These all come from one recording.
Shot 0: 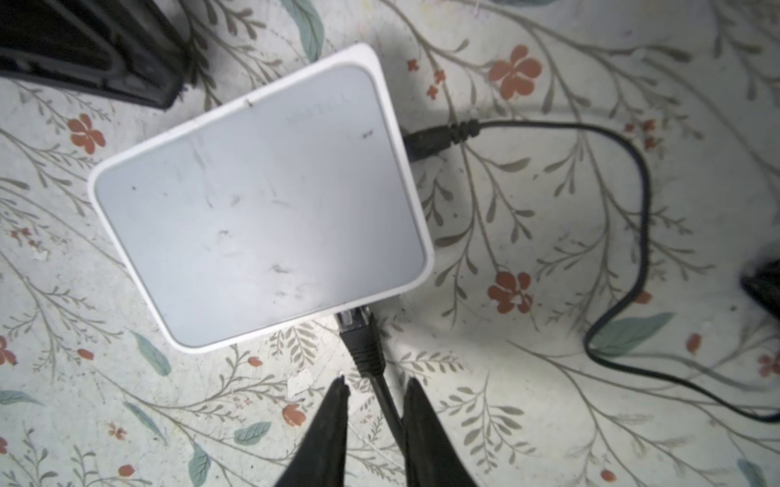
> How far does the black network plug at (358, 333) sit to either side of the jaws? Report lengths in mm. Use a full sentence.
The arm's lateral step to align the jaws with the black network plug at (358, 333) is 5 mm left.
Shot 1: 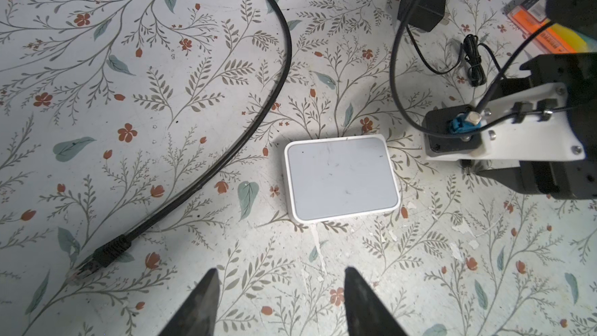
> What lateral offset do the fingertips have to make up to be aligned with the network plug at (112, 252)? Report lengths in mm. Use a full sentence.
Taken left-right from the claw, the network plug at (112, 252) is located 130 mm left.
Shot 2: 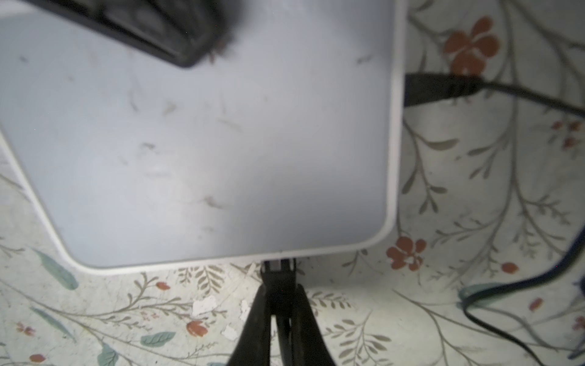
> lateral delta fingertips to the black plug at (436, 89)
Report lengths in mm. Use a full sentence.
The side-to-side move that centers the gripper on the black plug at (436, 89) is 52 mm right.
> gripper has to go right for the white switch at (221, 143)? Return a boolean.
False
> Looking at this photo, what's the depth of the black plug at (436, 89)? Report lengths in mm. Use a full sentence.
The depth of the black plug at (436, 89) is 68 mm.
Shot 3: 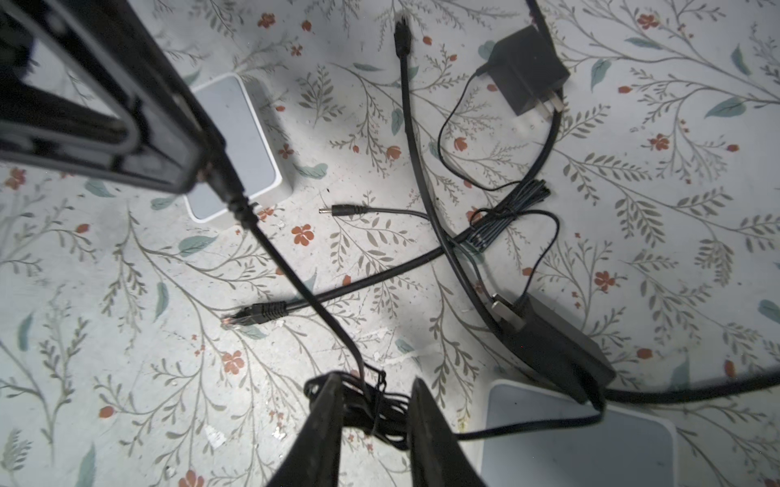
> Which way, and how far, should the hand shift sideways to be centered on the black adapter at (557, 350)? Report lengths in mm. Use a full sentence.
For the fingers to line up with the black adapter at (557, 350), the hand should shift 101 mm right.
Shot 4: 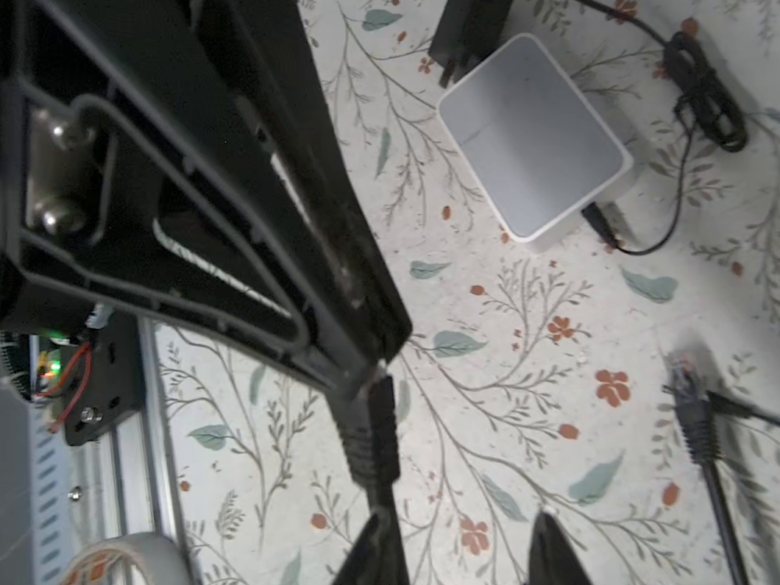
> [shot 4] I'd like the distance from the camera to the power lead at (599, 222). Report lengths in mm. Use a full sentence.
The distance between the lens and the power lead at (599, 222) is 245 mm.
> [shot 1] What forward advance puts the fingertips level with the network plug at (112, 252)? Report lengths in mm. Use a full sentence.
Measured along the approach axis, the fingertips are short of the network plug at (112, 252) by 65 mm.
